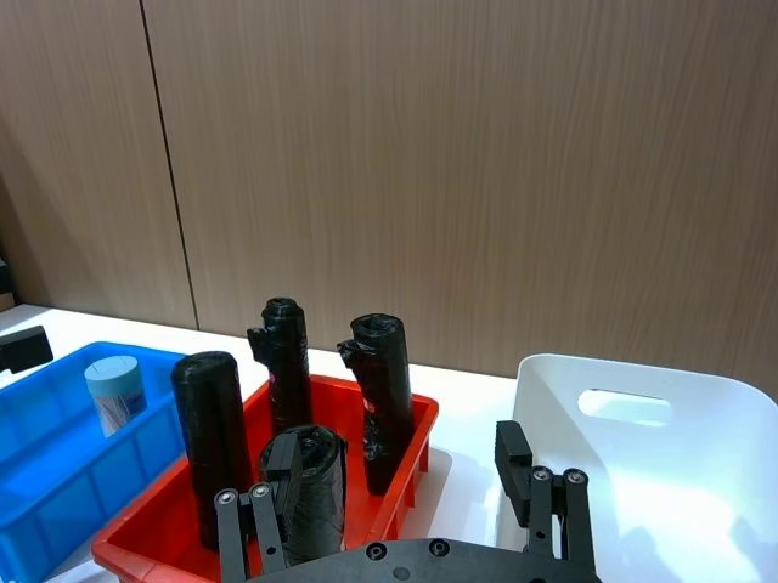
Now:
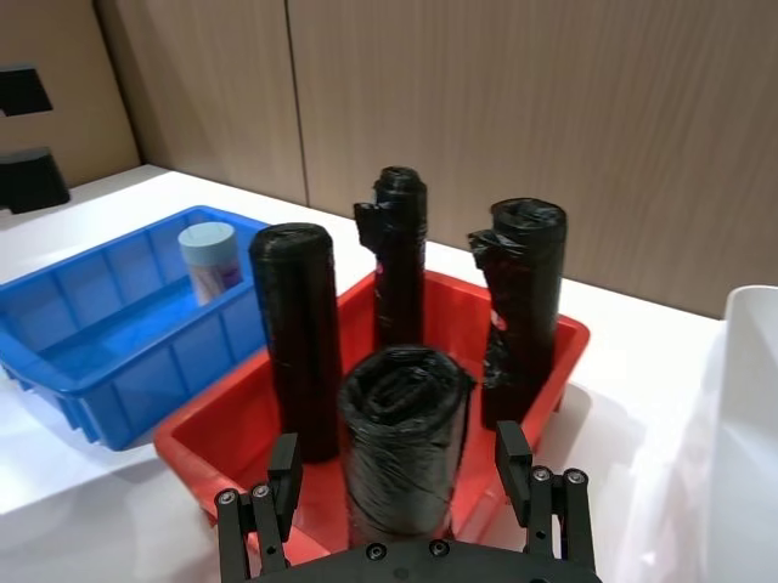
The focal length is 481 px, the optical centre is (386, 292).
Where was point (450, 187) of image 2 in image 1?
[324, 302]
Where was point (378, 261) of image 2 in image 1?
[270, 372]
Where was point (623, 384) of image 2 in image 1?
[474, 442]
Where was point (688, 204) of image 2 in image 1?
[499, 299]
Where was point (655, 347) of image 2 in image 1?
[496, 410]
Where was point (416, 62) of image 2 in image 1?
[285, 208]
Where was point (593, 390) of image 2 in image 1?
[452, 450]
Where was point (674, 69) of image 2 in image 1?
[468, 210]
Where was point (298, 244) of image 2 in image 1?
[210, 368]
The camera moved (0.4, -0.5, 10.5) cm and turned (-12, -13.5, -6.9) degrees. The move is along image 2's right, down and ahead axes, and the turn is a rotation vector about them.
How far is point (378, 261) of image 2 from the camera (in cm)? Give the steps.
Same point in image 1: (270, 372)
Lens distortion: small
Corrected for the turn = (270, 372) rotated by (12, 13.5, 6.9) degrees = (384, 262)
Parallax in x = 384 - 378 = 6 px, too small to triangulate
Depth by eye ~ 36.5 cm
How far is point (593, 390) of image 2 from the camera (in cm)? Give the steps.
Same point in image 1: (452, 450)
Lens distortion: small
Corrected for the turn = (452, 450) rotated by (12, 13.5, 6.9) degrees = (553, 363)
Parallax in x = 553 - 593 = -40 px
Pixels from centre = 553 - 386 = 167 px
Depth = (focal length * move right - pixels from centre * move ahead) / parallax = (481 * 0.4 - 167 * 10.5) / (-40) = (192.4 - 1753.5) / (-40) = -1561.1 / (-40) = 39.0 cm
